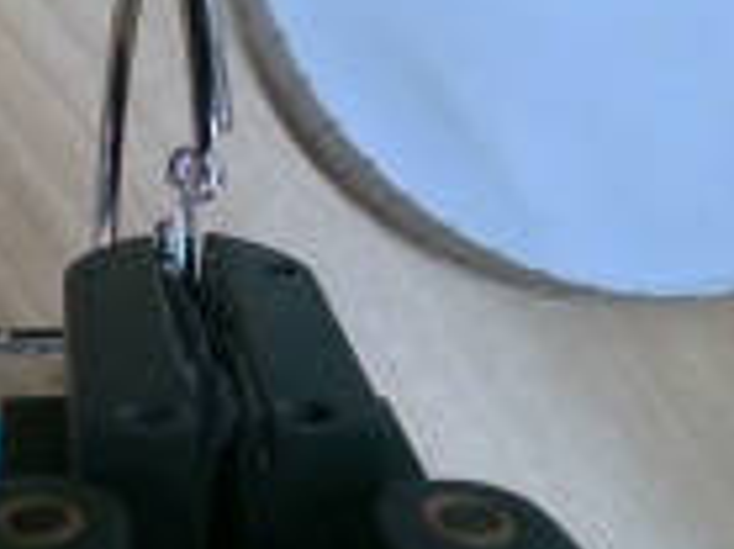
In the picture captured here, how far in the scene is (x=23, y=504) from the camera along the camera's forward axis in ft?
0.232

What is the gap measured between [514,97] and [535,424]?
0.067 meters

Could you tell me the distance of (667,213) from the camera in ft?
0.816

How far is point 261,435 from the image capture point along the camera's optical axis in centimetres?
8.2

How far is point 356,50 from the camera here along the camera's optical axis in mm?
232

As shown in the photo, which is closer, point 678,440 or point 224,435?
point 224,435

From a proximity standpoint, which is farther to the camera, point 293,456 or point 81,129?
point 81,129

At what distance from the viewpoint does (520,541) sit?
0.074m

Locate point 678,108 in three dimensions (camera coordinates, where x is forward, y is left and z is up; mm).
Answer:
(253, -60, 34)

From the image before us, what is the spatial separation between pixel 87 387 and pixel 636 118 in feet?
0.610

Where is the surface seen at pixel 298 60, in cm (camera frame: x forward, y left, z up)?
(22.7, 1.4, 4.2)

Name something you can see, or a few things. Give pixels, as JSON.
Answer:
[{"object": "ring", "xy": [161, 76]}]

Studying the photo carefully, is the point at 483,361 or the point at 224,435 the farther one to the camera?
the point at 483,361

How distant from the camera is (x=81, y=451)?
0.077 metres

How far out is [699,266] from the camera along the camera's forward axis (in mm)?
249

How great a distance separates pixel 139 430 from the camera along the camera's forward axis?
78 millimetres

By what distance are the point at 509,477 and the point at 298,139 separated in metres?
0.081
